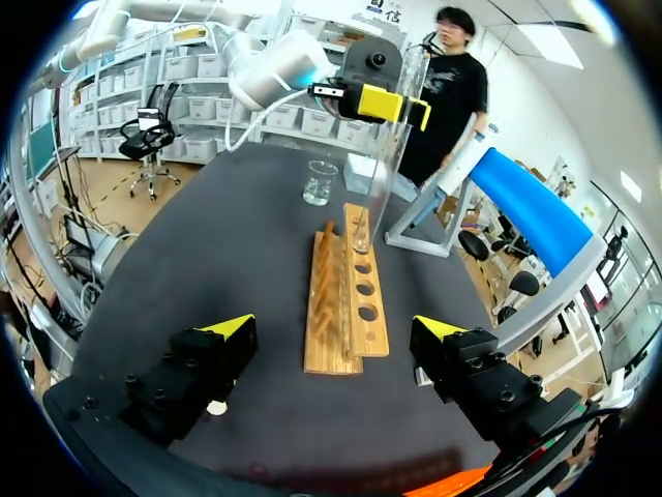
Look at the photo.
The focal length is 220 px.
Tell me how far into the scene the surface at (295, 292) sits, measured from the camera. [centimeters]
about 29.9 centimeters
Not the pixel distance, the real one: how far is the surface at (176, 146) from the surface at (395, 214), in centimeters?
about 225.9 centimeters
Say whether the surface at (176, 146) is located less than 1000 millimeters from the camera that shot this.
no
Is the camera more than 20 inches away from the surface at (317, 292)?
no
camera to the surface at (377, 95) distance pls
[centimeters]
about 13.7 centimeters
